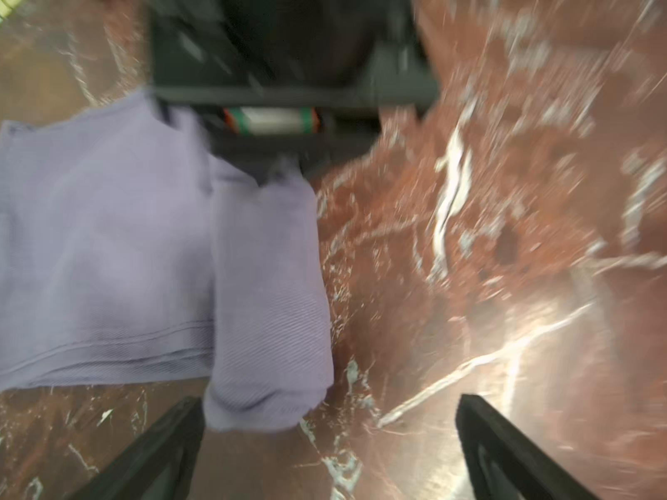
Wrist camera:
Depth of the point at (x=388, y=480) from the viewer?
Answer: Maybe 169 mm.
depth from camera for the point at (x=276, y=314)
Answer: Roughly 145 mm.
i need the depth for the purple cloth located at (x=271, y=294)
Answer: About 150 mm.
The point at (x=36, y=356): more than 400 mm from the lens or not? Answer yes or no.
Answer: No
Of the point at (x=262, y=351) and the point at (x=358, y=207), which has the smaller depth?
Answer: The point at (x=262, y=351) is nearer.
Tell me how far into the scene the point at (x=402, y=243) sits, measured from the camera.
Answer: Roughly 197 mm.
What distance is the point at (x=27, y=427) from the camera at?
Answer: 209 mm or so.
